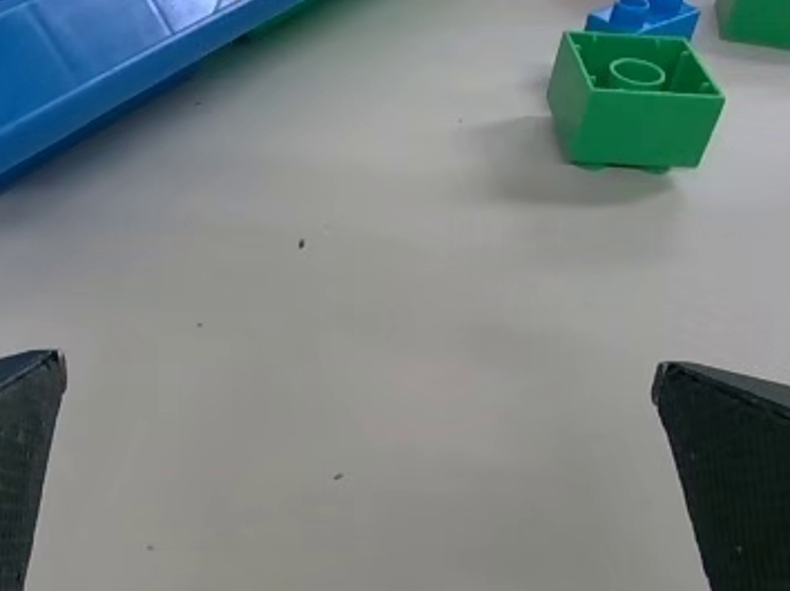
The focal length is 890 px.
Give your best guess for how wide the green block near column 637, row 103 is.
A: 4 centimetres
B: 1 centimetre
C: 2 centimetres
D: 9 centimetres
A: 4 centimetres
I'd like the distance from the camera to the green block near column 637, row 103.
A: 13 centimetres
B: 21 centimetres
B: 21 centimetres
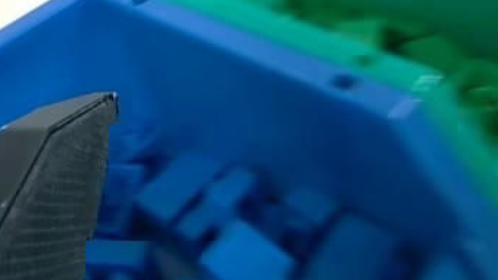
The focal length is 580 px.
I'd like the distance from the camera to the small blue block near column 221, row 202.
A: 42 centimetres
B: 20 centimetres
B: 20 centimetres
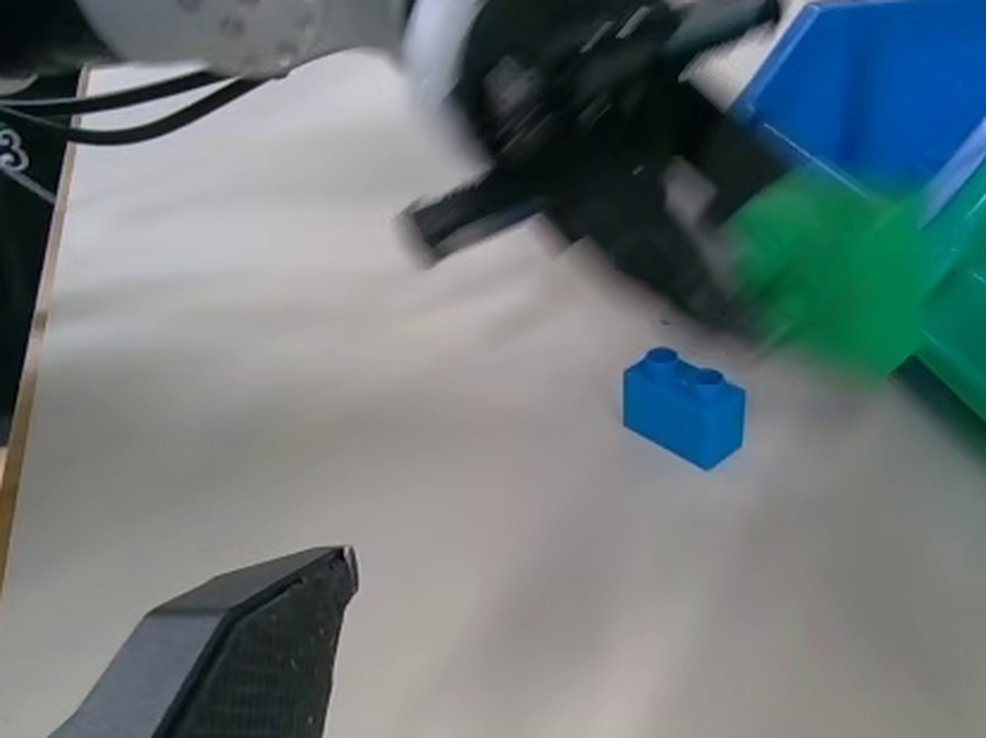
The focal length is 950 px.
I'd like the distance from the camera to the blue bin.
A: 34 centimetres
B: 16 centimetres
A: 34 centimetres
